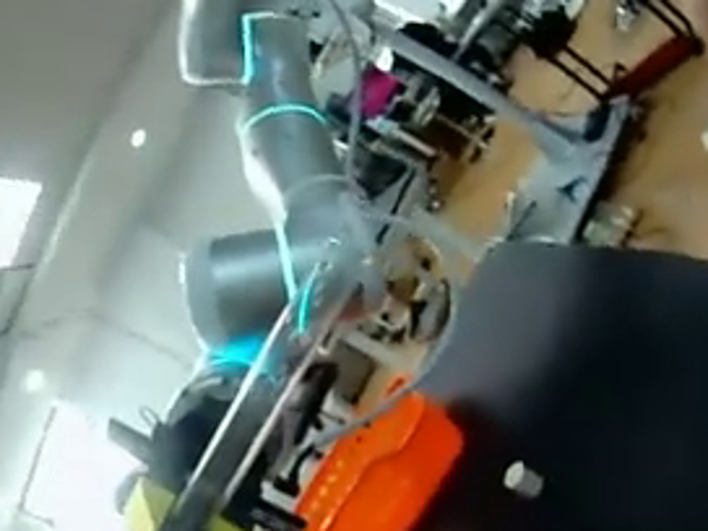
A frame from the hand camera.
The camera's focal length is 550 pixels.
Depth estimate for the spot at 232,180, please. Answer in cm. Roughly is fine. 525 centimeters
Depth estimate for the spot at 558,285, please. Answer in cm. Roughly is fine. 56 centimeters
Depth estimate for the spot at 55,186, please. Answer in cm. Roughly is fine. 340 centimeters
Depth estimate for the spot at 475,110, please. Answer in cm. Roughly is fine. 445 centimeters
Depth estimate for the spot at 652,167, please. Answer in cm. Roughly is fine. 186 centimeters
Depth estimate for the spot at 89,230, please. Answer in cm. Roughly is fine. 418 centimeters
